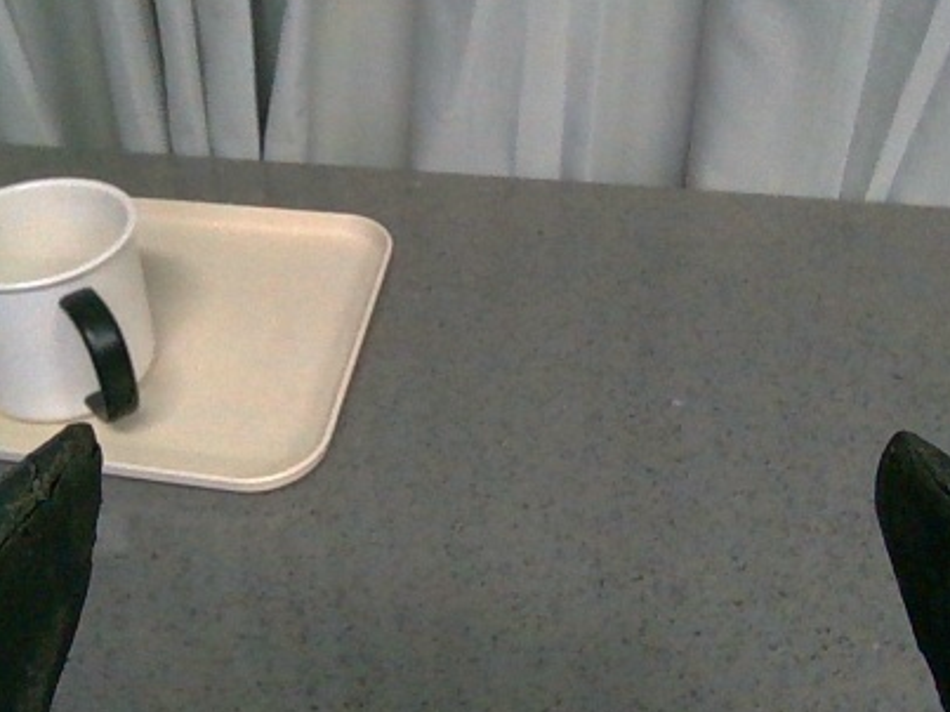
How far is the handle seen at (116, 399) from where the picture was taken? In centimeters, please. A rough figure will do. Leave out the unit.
41
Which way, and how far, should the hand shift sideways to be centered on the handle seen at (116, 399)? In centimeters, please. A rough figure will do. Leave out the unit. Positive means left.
14
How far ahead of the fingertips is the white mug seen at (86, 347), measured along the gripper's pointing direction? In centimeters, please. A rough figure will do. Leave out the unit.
26
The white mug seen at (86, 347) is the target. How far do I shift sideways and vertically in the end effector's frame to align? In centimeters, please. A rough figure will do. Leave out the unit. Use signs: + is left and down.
[15, 17]
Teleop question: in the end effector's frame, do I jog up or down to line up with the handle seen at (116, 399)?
down
